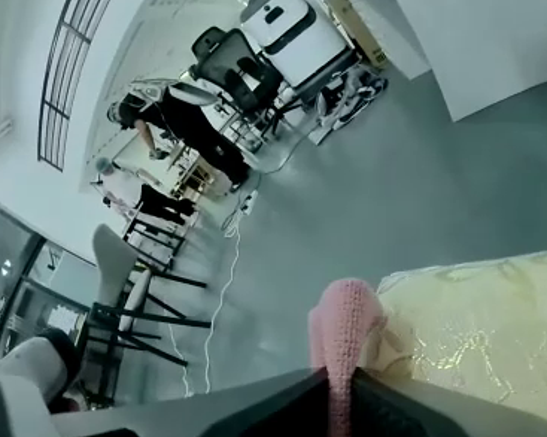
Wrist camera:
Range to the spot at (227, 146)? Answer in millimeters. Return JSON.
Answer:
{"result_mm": 2231}
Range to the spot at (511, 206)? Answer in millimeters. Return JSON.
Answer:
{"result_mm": 354}
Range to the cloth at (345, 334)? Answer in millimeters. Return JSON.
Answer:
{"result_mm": 87}
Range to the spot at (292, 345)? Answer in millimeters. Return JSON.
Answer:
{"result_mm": 689}
